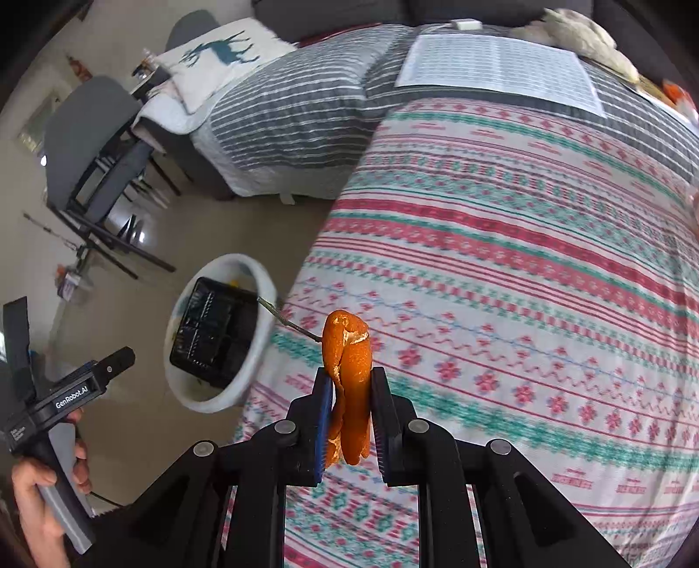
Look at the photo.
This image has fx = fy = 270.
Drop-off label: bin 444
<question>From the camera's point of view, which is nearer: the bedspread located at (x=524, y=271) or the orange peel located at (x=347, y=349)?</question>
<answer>Going with the orange peel.</answer>
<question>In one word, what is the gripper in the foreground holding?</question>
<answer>Peel</answer>
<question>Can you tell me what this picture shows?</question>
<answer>A black gripper holds up a piece of orange peel in a room with a patterned cloth, a white bin, a chair and a striped cover.</answer>
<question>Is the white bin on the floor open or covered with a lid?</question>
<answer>Open, with no lid</answer>
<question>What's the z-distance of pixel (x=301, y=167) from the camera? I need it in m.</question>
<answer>0.537 m, roughly.</answer>
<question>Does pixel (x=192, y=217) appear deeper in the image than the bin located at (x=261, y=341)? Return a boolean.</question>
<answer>true</answer>
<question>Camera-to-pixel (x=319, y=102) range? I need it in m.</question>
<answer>About 0.363 m from the camera.</answer>
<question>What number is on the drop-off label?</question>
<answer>Bin 444</answer>
